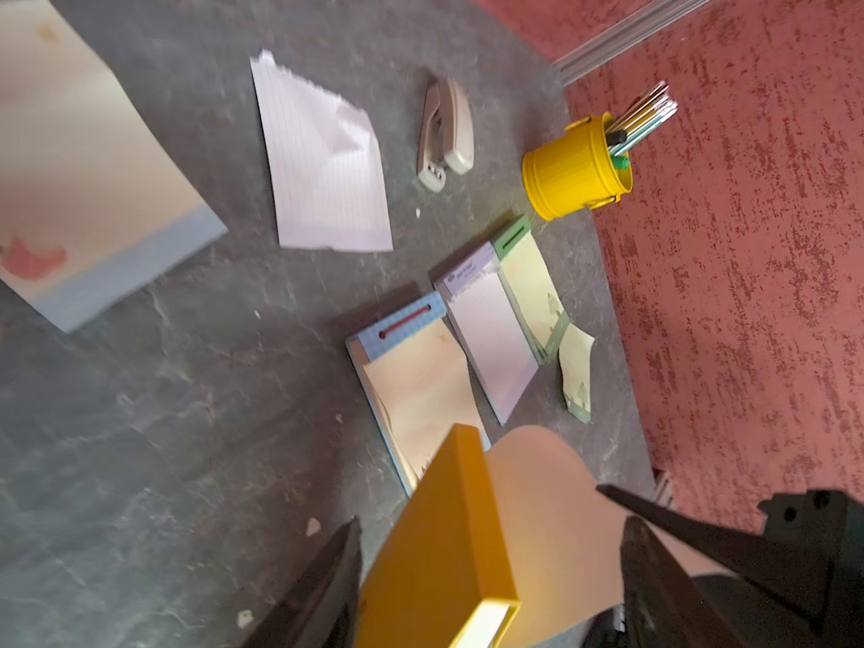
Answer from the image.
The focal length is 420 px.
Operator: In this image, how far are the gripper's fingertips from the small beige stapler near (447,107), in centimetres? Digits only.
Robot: 37.4
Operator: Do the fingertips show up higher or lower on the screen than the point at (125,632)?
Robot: higher
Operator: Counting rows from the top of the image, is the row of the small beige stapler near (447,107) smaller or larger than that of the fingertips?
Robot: smaller
